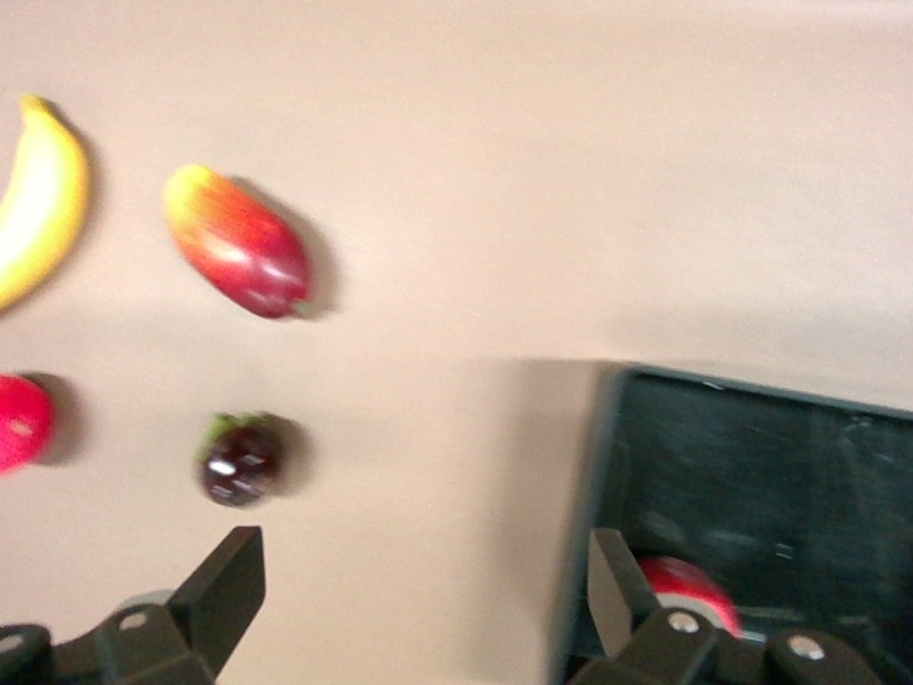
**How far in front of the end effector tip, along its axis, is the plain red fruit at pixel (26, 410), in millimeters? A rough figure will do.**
236 millimetres

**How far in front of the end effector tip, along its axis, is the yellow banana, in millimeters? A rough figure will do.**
246 millimetres

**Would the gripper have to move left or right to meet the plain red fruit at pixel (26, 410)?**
left

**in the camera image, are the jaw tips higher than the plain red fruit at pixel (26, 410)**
no

